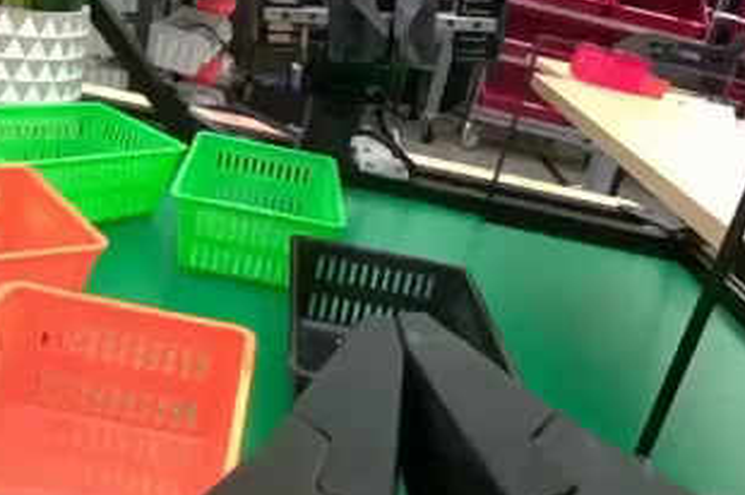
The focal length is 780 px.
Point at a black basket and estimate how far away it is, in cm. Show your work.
Position in the image: (352, 282)
Opposite edges: (292, 316), (482, 301)
Apparent span = sqrt((482 - 292)^2 + (316 - 301)^2) = 191 px
Actual span: about 11.2 cm
Depth = focal length * actual span / apparent span = 780 * 11.2 / 191 = 45.7 cm
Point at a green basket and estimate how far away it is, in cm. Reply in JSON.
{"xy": [102, 174], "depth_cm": 52.2}
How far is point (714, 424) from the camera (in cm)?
46.6
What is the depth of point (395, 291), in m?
0.473
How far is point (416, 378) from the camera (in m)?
0.086
